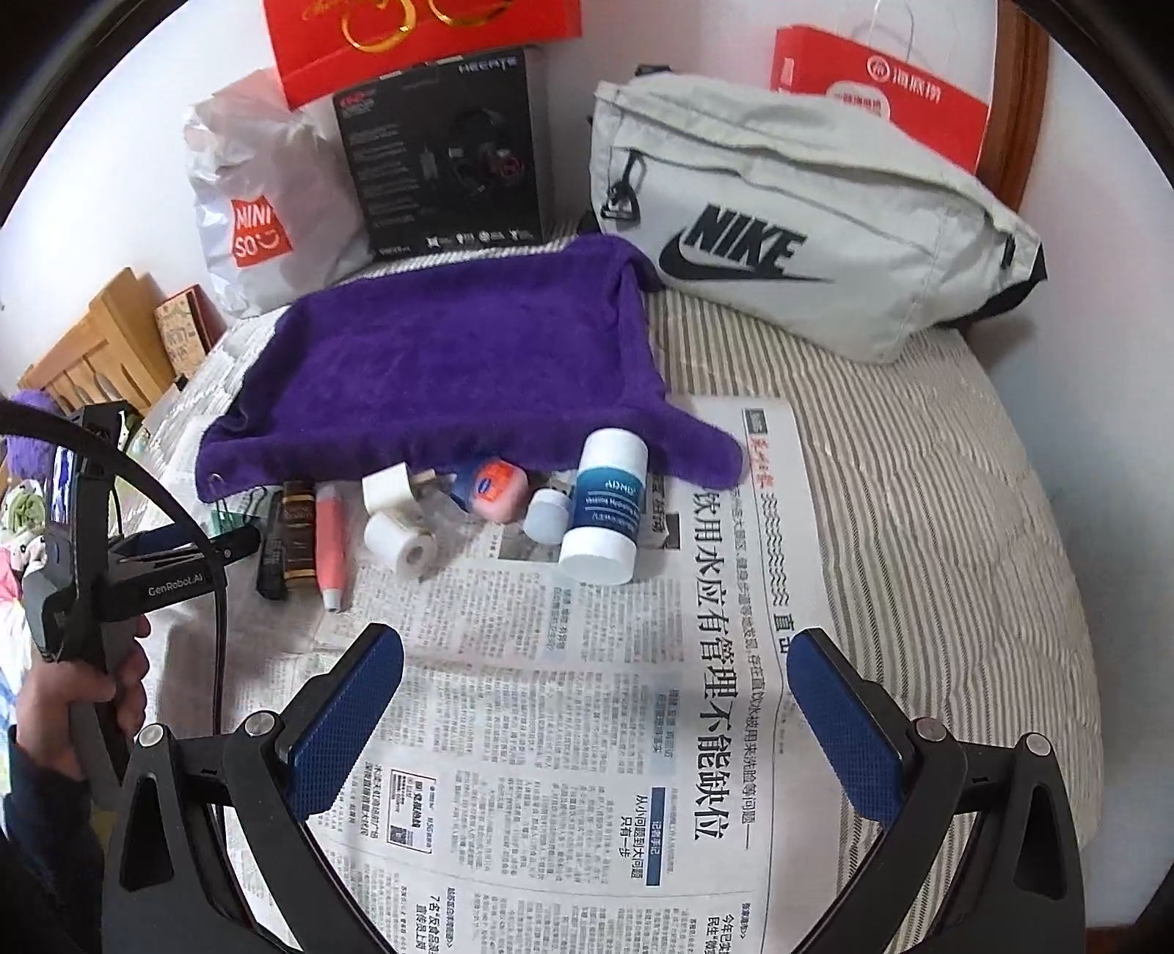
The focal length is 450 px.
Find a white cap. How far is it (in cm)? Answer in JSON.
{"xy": [548, 518], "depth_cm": 23.1}
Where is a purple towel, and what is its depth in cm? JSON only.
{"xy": [511, 359], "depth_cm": 31.9}
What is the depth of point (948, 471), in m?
0.258
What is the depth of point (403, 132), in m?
0.313
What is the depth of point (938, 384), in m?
0.313
